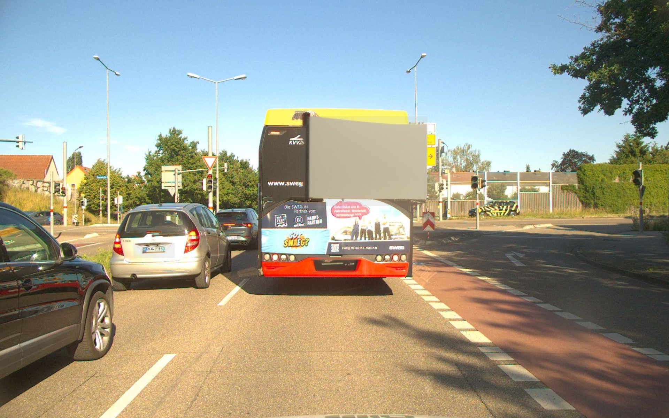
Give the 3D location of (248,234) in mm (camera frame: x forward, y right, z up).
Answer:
(19388, -3137, -938)

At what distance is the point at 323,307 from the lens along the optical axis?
8.70 meters

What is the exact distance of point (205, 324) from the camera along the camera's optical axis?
743 cm

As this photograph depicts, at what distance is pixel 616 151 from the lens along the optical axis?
3057 inches

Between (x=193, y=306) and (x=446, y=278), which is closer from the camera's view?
(x=193, y=306)

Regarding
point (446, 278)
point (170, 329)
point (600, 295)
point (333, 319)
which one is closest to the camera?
point (170, 329)

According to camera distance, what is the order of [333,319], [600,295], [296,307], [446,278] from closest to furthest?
[333,319] → [296,307] → [600,295] → [446,278]

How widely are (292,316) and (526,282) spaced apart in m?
5.90

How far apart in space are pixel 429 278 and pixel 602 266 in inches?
226

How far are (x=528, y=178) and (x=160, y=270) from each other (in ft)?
201

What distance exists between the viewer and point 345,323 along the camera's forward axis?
7.26 m

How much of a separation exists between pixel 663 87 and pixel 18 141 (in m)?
35.7

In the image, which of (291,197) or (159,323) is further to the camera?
(291,197)

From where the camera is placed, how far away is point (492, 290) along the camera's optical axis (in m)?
10.5

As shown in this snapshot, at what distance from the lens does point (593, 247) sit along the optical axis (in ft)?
63.1

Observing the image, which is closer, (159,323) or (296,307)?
(159,323)

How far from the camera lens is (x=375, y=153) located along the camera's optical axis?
909 centimetres

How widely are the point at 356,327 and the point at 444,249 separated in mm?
13070

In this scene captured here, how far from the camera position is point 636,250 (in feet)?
57.7

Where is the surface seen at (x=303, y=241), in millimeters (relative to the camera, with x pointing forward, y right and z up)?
(9016, -581, -551)

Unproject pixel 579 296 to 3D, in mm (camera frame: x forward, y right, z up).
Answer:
(9910, 4215, -1523)

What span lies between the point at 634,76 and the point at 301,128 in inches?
346

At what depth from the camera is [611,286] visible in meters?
11.2
